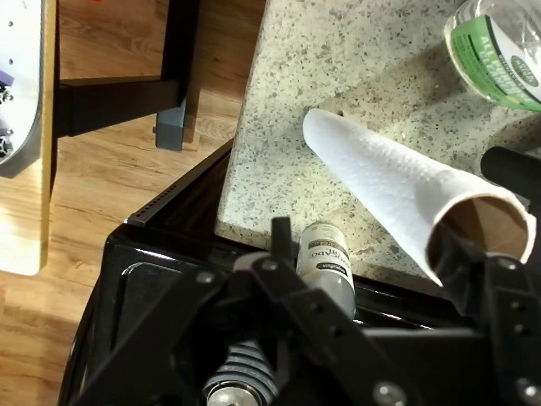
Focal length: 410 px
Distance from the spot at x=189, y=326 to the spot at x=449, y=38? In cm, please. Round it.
39
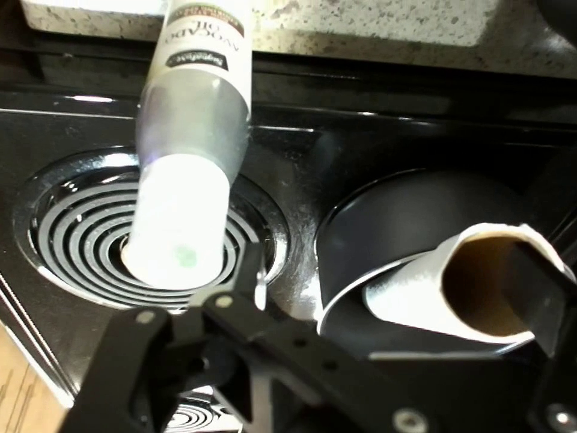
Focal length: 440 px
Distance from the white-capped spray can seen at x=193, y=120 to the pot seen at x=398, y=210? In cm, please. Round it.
18
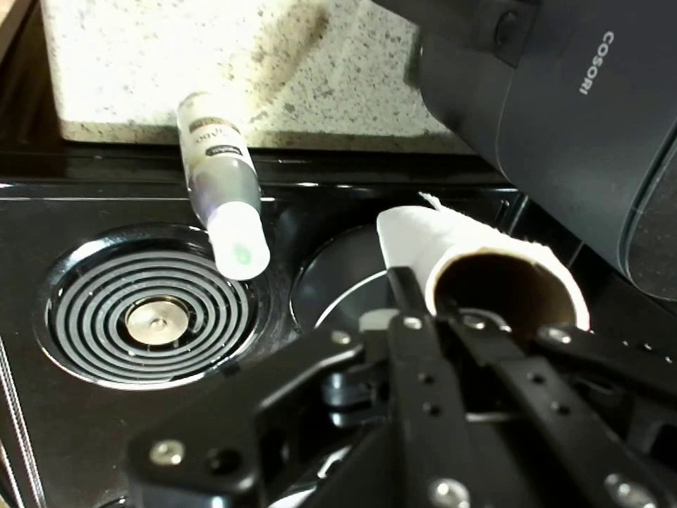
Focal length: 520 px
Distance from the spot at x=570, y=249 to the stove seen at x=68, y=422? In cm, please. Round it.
60
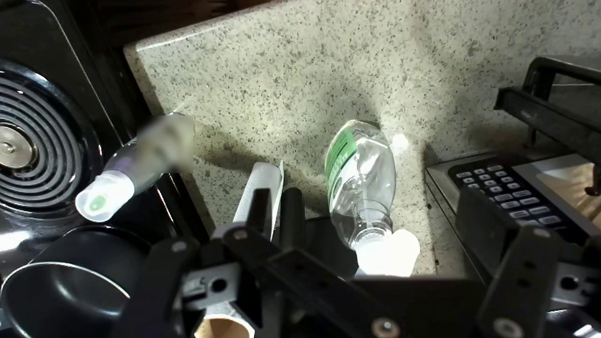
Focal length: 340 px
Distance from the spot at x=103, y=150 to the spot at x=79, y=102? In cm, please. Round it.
7
